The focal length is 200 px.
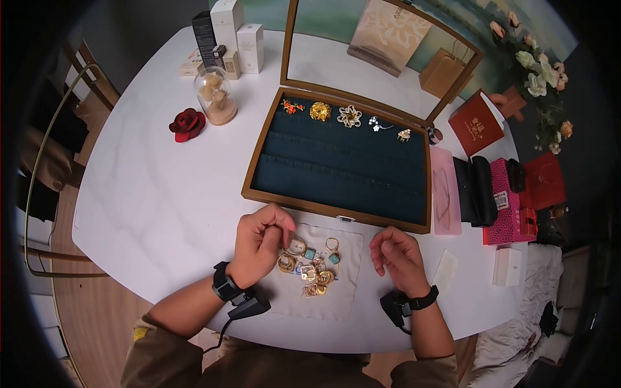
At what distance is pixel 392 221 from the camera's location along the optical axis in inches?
13.43

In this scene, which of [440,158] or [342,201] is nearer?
[342,201]

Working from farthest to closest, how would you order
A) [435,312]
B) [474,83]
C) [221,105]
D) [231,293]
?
[474,83] > [221,105] > [435,312] > [231,293]

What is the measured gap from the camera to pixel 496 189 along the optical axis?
14.35 inches

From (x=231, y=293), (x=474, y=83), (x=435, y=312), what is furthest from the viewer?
(x=474, y=83)

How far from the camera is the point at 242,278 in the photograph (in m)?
0.241

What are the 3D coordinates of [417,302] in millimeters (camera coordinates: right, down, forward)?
(169, 170, 285)

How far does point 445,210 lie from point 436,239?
0.068 meters

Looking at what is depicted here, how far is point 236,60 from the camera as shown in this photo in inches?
13.43

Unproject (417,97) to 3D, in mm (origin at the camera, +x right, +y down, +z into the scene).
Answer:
(285, -313, 474)

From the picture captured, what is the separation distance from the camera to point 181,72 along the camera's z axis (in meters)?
0.350

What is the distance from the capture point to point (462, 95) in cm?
52.4

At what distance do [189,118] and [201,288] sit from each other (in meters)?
0.324

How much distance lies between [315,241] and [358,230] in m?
0.080

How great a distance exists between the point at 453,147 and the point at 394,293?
0.424 m

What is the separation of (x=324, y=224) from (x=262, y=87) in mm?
350

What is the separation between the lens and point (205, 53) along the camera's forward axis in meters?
0.308

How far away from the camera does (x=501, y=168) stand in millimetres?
349

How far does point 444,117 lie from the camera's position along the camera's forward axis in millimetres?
484

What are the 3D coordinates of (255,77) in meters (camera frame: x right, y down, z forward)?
(-0.159, -0.311, 0.399)

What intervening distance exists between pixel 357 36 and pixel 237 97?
0.372m

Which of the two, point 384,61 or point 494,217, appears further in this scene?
point 384,61

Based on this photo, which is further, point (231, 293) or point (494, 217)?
point (494, 217)
